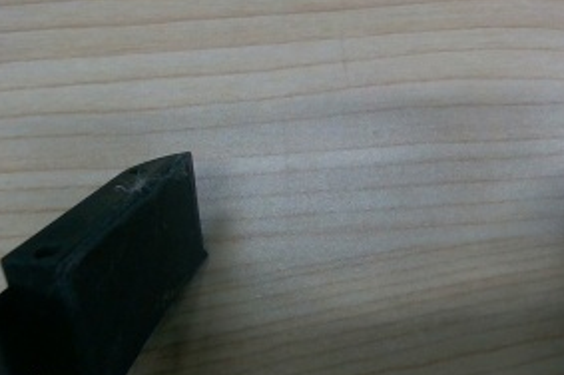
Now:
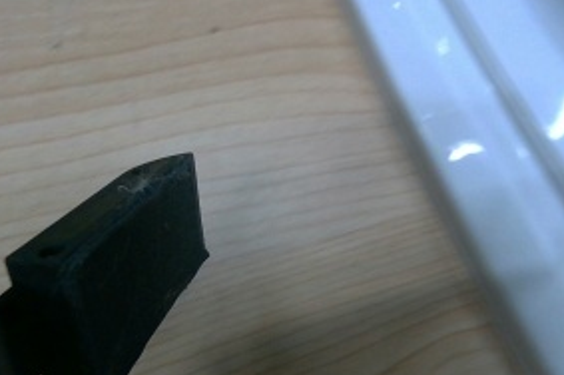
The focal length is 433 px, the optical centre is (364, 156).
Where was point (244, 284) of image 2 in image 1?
[487, 280]
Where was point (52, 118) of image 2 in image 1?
[249, 47]
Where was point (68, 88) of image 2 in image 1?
[266, 16]
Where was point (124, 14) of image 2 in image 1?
out of view
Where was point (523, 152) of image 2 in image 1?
out of view
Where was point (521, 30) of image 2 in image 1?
out of view
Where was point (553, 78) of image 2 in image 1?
out of view
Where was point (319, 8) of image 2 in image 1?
out of view
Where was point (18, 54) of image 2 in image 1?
out of view
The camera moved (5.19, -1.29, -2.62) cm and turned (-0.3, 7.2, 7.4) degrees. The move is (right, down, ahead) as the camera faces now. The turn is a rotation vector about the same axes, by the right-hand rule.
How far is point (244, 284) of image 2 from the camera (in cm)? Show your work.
In image 1: (487, 280)
Lens distortion: small
Corrected for the turn = (487, 280) rotated by (0.3, -7.2, -7.4) degrees = (444, 261)
Parallax in x = 444 - 244 = 200 px
Pixels from centre = 444 - 364 = 80 px
Depth = (focal length * move right - pixels from centre * move ahead) / parallax = (433 * 5.19 - 80 * (-2.62)) / 200 = (2247.27 - (-209.6)) / 200 = 2456.87 / 200 = 12.3 cm
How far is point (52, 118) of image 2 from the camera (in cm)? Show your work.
In image 1: (249, 47)
Lens distortion: small
Corrected for the turn = (249, 47) rotated by (0.3, -7.2, -7.4) degrees = (174, 60)
Parallax in x = 174 - 52 = 122 px
Pixels from centre = 174 - 364 = -190 px
Depth = (focal length * move right - pixels from centre * move ahead) / parallax = (433 * 5.19 - (-190) * (-2.62)) / 122 = (2247.27 - 497.8) / 122 = 1749.47 / 122 = 14.3 cm
